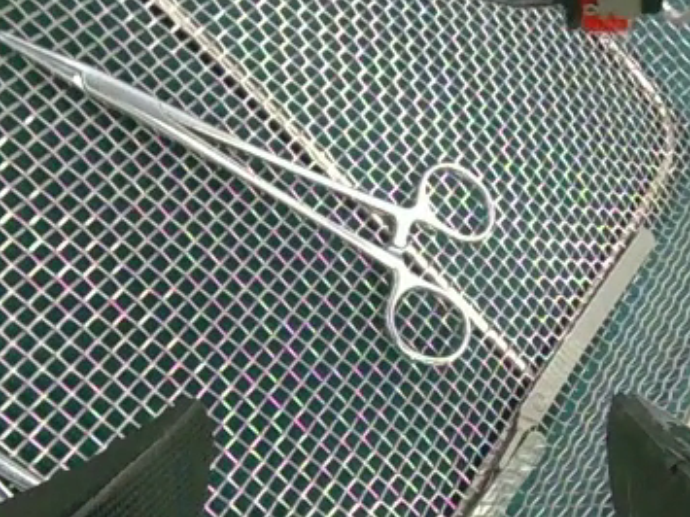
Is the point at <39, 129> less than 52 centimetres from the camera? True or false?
true
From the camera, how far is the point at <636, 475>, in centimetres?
12.4 centimetres
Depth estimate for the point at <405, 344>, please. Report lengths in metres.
0.264 metres
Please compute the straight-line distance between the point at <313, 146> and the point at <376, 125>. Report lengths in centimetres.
2.6 centimetres
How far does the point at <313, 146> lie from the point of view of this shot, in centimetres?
27.7 centimetres
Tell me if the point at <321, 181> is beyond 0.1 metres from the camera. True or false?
true
